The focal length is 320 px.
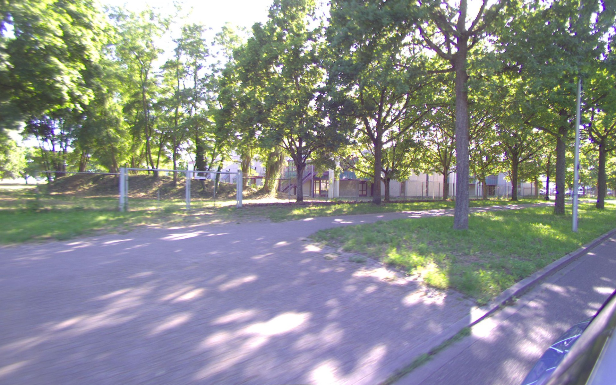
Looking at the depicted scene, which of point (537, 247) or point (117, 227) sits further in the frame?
point (117, 227)

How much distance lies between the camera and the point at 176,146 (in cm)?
3043

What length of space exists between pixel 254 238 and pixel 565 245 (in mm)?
7596

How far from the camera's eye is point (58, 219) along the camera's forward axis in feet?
31.7

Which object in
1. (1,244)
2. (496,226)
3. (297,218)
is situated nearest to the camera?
(1,244)

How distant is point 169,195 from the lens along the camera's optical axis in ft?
93.9

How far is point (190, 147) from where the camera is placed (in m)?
35.2

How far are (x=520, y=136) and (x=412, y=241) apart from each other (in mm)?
31995

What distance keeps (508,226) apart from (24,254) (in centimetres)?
1284

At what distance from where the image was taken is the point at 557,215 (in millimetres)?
16132

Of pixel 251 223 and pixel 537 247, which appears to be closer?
pixel 537 247

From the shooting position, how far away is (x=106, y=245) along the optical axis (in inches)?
272

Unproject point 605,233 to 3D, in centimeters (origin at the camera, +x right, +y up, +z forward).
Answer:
(1011, -142, 1068)

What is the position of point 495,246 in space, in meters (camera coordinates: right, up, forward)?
(4.32, -1.26, 7.19)

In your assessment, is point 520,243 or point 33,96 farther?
point 33,96

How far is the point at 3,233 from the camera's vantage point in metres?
7.43

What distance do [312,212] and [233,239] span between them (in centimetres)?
595

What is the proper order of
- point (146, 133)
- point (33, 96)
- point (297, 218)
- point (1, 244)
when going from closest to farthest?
point (1, 244) < point (297, 218) < point (33, 96) < point (146, 133)

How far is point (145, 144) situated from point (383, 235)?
29.6 meters

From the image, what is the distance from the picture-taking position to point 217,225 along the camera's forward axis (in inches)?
397

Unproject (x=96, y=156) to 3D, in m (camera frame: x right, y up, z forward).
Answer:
(-18.26, 2.77, 27.99)

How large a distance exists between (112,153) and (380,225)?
1065 inches

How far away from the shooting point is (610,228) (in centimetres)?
1146
